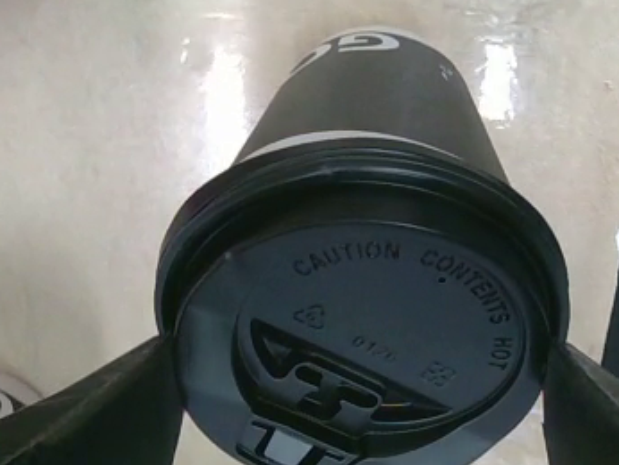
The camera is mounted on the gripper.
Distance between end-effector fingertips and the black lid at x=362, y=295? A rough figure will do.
3 centimetres.
